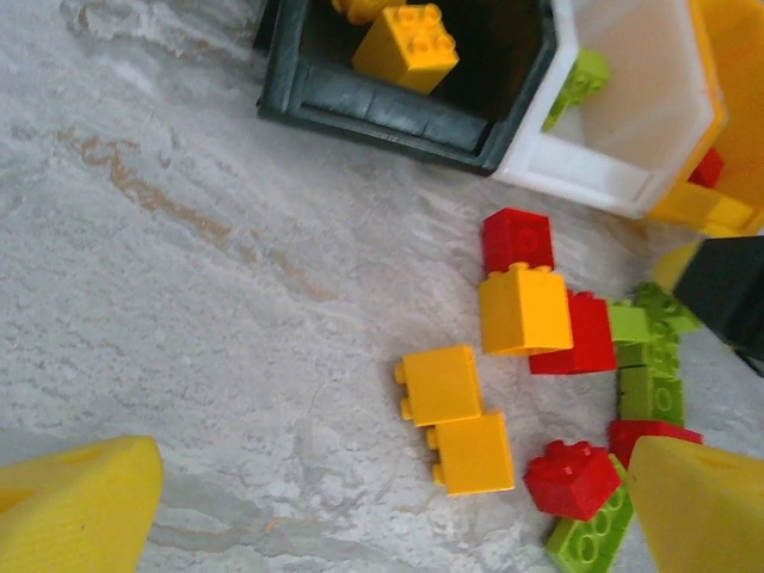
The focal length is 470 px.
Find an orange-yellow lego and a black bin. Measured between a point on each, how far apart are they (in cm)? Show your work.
Orange-yellow lego: at (407, 50), depth: about 21.7 cm
Black bin: at (462, 125), depth: about 22.1 cm
Gap in the image plane: about 4.3 cm
Depth gap = 22.1 - 21.7 = 0.4 cm
Straight-line distance = sqrt(gap in the image plane^2 + depth gap^2) = sqrt(4.3^2 + 0.4^2) = 4.3 cm
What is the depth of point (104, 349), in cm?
16.7
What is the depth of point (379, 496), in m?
0.201
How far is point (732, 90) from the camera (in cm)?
35.9
